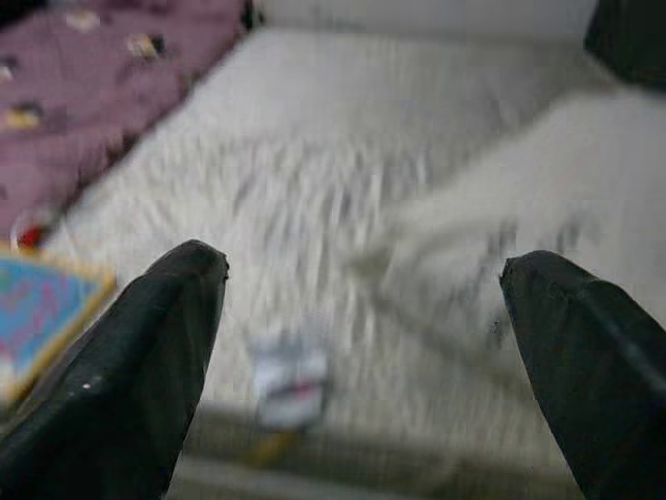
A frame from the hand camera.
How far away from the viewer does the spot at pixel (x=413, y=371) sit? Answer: Around 43.0 cm.
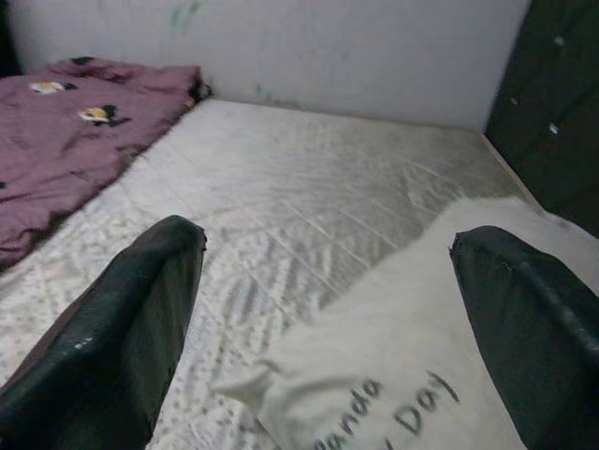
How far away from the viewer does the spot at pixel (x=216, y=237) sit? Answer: Around 74.5 cm.
